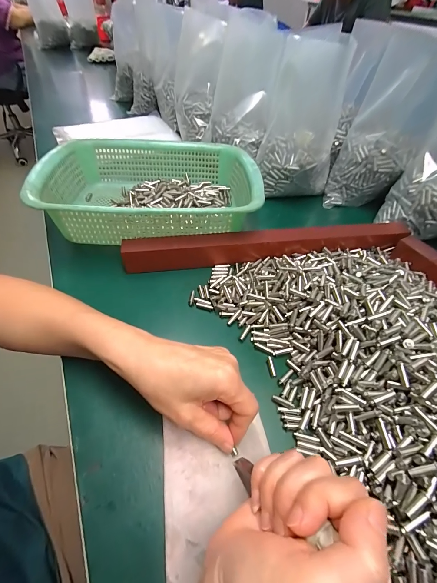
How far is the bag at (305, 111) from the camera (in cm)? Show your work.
Edge pixels: (322, 26), (285, 196)
True size ≈ 29.1 cm
Apparent size = sqrt((322 - 285)^2 + (196 - 26)^2) = 174 px
Focal length ≈ 270 px
Distance = focal length * true size / apparent size = 270 * 29.1 / 174 = 45.2 cm
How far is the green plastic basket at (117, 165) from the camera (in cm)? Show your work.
Edge pixels: (19, 192), (264, 192)
True size ≈ 37.1 cm
Apparent size = 264 - 19 = 245 px
Distance = focal length * true size / apparent size = 270 * 37.1 / 245 = 40.9 cm
